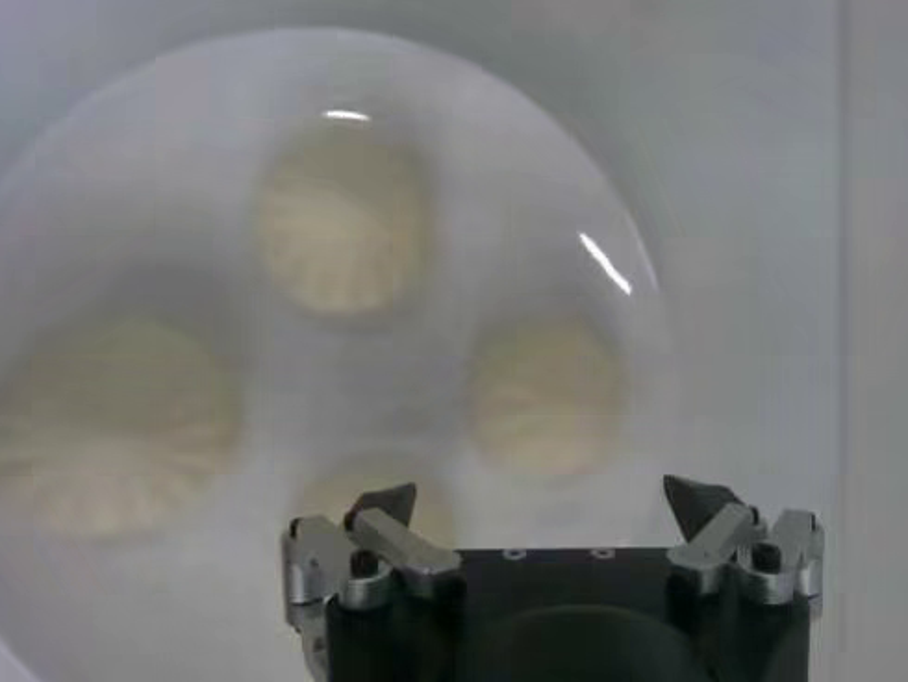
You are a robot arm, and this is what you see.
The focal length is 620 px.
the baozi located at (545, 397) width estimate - 7.6 cm
